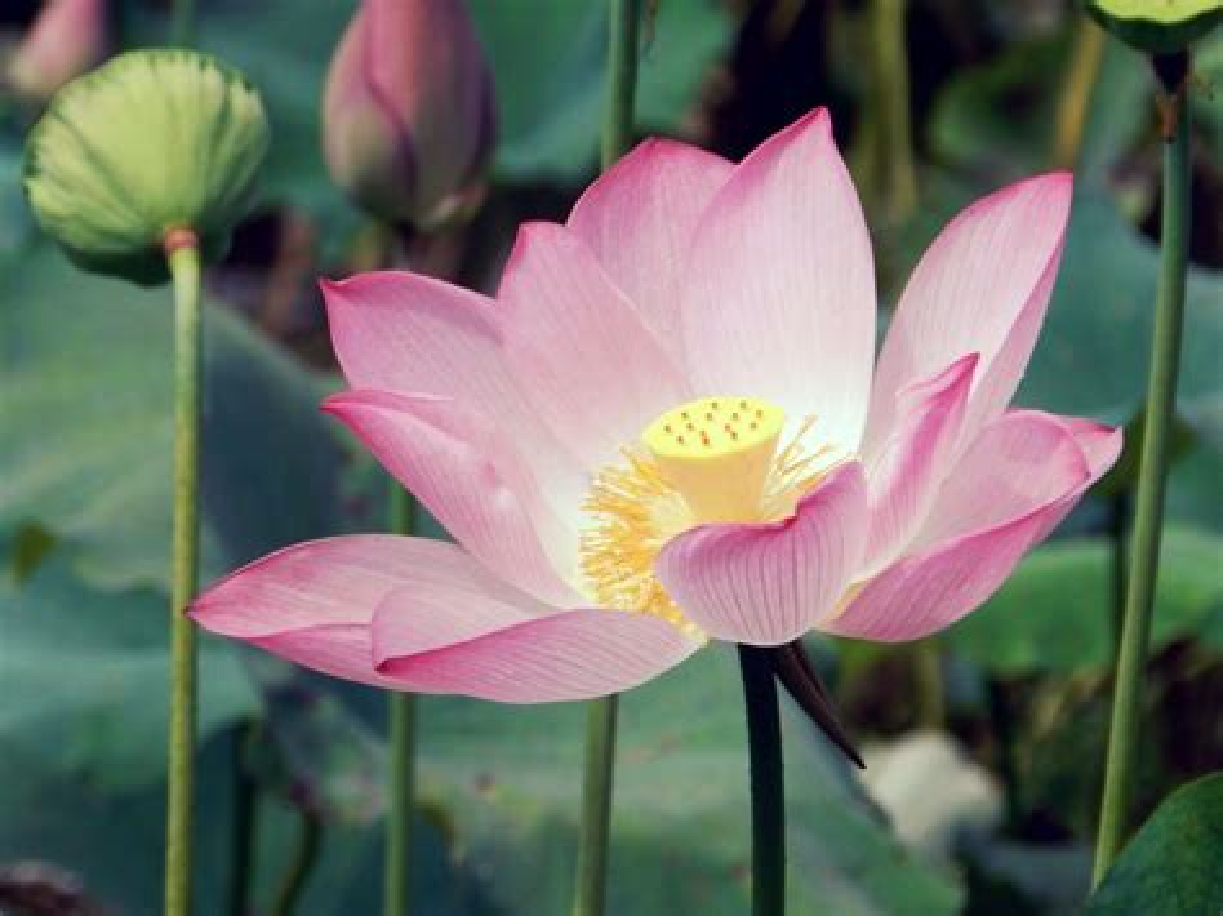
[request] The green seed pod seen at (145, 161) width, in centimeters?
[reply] about 6.6 centimeters
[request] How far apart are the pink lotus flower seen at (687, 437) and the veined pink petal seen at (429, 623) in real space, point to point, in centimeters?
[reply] about 11.2 centimeters
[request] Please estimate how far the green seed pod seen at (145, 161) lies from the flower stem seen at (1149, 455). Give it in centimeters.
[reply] about 27.3 centimeters
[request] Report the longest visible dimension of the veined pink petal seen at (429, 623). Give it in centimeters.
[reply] about 10.8 centimeters
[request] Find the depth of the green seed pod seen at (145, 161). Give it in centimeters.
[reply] about 99.0 centimeters
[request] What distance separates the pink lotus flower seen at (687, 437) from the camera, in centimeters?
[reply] about 93.4 centimeters
